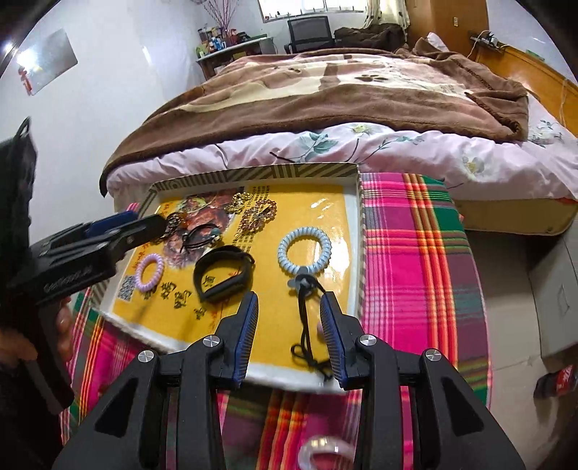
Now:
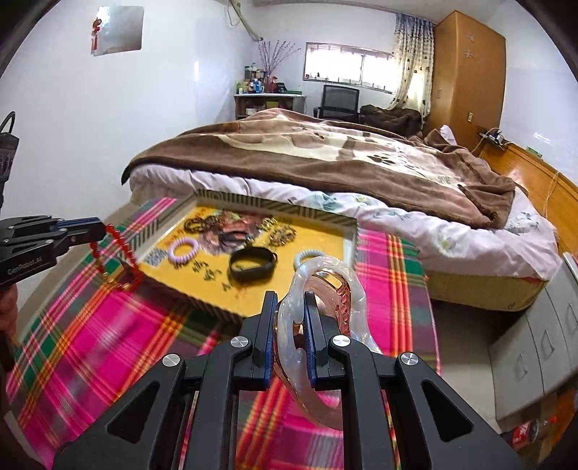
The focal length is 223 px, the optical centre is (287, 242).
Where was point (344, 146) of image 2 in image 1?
[325, 73]
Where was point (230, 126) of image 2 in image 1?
[193, 92]
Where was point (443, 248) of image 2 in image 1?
[471, 172]
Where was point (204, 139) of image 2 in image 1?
[167, 116]
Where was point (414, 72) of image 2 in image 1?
out of view
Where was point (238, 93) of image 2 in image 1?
[200, 57]
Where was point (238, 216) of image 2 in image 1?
[204, 202]
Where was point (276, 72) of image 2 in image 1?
[233, 24]
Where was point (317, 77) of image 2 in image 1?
[277, 15]
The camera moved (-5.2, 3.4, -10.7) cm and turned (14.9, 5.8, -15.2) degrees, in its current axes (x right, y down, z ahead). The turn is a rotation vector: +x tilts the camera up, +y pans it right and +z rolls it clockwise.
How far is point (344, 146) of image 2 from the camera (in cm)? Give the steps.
Match in image 1: (325, 73)
Lens distortion: too large to triangulate
Depth by eye ≈ 105.4 cm
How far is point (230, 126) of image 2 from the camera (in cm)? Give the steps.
Match in image 1: (193, 92)
Lens distortion: too large to triangulate
Depth by eye ≈ 98.5 cm
